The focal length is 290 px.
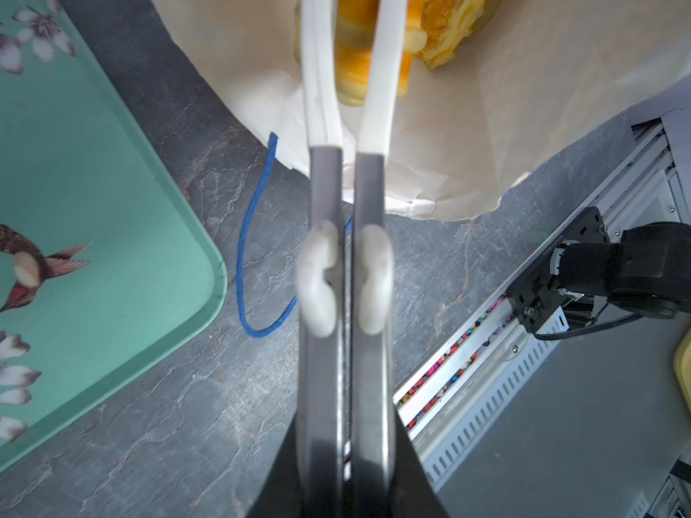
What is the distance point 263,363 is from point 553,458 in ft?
1.442

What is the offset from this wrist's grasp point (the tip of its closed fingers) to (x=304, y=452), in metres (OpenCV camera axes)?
(-0.006, -0.010, -0.031)

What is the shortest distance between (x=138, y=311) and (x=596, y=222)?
578 mm

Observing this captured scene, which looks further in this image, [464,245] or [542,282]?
[542,282]

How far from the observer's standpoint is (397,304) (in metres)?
0.323

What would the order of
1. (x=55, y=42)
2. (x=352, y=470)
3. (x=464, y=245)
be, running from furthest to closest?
(x=464, y=245)
(x=55, y=42)
(x=352, y=470)

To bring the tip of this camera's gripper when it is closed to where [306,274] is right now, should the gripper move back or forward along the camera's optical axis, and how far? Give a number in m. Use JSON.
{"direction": "back", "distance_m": 0.033}

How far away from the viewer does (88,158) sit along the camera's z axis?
0.214m

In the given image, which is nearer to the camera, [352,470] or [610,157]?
[352,470]

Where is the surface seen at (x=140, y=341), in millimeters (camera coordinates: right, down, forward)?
(-166, 62, 233)

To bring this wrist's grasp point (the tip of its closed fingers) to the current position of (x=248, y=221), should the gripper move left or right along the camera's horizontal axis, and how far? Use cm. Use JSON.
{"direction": "left", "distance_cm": 8.4}

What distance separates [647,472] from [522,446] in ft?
1.024

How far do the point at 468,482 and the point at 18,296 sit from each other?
0.484m

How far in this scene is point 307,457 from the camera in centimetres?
6.3

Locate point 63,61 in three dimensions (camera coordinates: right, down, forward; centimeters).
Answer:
(-20.6, -13.5, 20.6)

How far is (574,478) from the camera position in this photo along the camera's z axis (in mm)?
443

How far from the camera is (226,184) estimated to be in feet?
0.835

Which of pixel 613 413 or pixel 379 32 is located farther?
pixel 613 413

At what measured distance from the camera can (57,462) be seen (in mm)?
220

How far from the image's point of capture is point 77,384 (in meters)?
0.220

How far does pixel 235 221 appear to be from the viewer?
0.848ft

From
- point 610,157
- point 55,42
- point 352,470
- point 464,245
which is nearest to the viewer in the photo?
point 352,470

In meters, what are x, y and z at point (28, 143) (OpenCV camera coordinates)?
(-0.226, -0.077, 0.201)

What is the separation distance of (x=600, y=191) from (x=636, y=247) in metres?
0.180

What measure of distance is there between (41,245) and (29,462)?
0.152 m

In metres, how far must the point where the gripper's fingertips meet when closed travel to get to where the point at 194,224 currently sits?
0.197

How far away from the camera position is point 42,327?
20.9cm
